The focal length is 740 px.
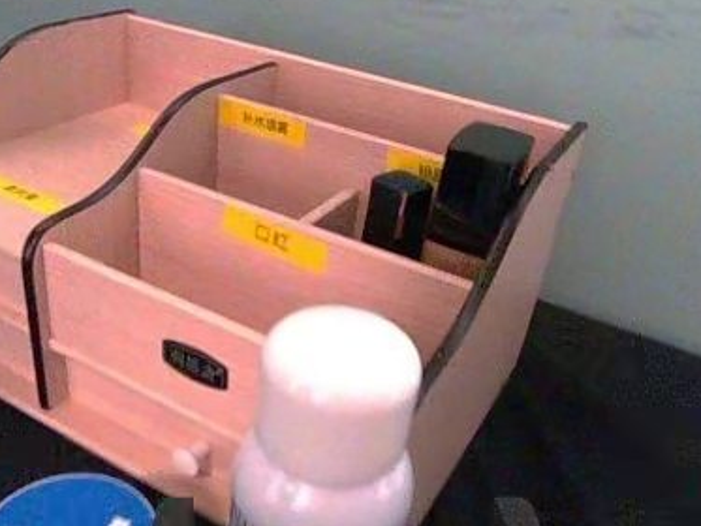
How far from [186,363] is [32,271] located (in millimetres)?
76

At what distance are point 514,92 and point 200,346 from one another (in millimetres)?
270

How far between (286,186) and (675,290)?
0.245 meters

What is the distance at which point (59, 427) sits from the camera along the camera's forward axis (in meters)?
0.320

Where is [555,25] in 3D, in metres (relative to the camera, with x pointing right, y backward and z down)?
(0.113, -0.422, -0.132)

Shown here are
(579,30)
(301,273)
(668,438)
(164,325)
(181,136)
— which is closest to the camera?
(164,325)

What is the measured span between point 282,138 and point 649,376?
0.240 meters

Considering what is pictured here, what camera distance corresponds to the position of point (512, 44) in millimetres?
436

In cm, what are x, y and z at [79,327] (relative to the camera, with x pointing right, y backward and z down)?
(-11.1, -29.7, 2.7)

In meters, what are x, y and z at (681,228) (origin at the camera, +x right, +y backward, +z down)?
(0.189, -0.434, -0.020)

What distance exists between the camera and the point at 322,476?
0.514 ft

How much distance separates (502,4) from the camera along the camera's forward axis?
1.410 ft

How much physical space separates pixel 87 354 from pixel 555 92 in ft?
0.974

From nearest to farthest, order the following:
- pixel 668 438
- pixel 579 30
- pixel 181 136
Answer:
1. pixel 181 136
2. pixel 668 438
3. pixel 579 30

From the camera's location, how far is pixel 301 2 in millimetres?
485

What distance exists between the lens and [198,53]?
425mm

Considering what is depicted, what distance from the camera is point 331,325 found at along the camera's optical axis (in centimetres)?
16.3

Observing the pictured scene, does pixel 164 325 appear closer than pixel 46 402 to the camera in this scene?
Yes

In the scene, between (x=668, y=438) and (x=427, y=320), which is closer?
(x=427, y=320)

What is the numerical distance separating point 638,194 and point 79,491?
13.61 inches

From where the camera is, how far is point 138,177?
0.327 m

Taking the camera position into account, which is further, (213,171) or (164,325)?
(213,171)

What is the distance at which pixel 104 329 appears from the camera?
0.289 metres
